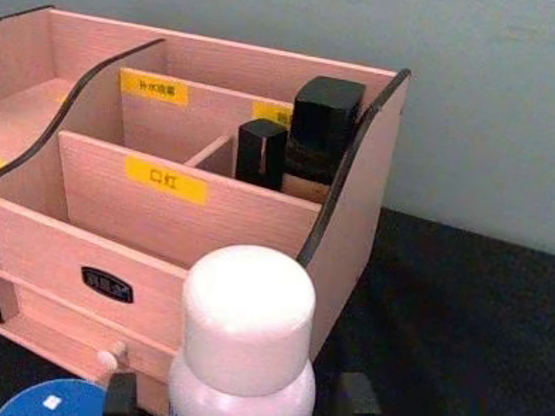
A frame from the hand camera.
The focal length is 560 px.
Looking at the bottle cap seen at <249, 294>, how wide is it?
~0.035 metres
How far is the bottle cap seen at <249, 294> from where the picture was taken?
~0.155 metres
